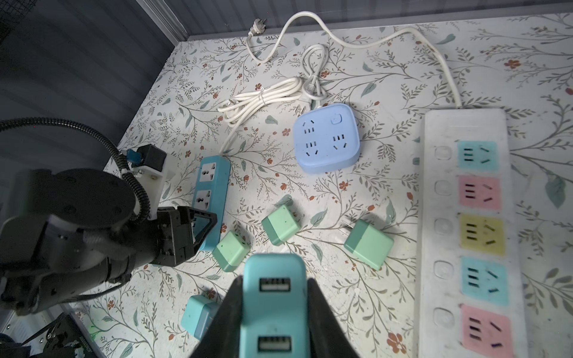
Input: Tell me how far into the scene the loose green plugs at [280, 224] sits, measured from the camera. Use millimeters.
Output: 293
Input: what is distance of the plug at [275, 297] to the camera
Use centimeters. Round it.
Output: 8
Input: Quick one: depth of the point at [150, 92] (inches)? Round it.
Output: 24
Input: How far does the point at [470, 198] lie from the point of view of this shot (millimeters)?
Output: 219
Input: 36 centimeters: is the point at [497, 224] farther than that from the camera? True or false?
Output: False
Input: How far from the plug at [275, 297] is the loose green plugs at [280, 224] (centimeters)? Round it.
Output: 22
